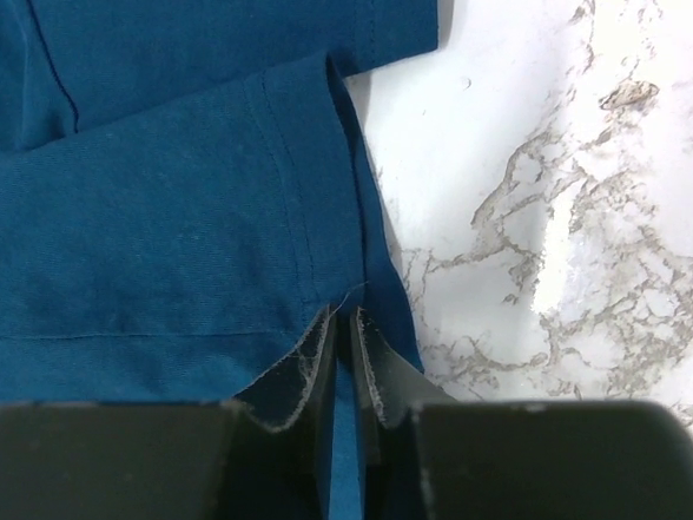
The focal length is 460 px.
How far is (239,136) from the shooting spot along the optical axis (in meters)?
0.148

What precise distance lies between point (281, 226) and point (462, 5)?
86mm

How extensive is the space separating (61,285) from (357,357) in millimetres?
128

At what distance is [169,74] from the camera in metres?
0.156

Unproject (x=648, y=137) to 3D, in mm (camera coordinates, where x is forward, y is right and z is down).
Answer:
(121, 81, -33)

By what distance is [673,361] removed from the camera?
0.431ft

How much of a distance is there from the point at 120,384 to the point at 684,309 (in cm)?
19.2

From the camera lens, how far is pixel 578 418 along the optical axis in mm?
33

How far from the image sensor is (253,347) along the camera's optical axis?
0.167m

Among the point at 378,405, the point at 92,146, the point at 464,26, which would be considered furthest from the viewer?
the point at 92,146

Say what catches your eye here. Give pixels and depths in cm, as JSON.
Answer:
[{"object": "shirt", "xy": [151, 184], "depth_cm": 15.8}]

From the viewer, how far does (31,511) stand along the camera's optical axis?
0.097ft

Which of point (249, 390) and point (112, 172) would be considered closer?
point (249, 390)

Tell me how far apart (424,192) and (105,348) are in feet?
0.439

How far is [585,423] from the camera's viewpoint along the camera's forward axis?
0.107ft

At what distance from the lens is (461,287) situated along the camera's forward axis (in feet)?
0.477

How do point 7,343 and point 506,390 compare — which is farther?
point 7,343

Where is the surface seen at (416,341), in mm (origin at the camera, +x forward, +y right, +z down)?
(154, 23, 27)
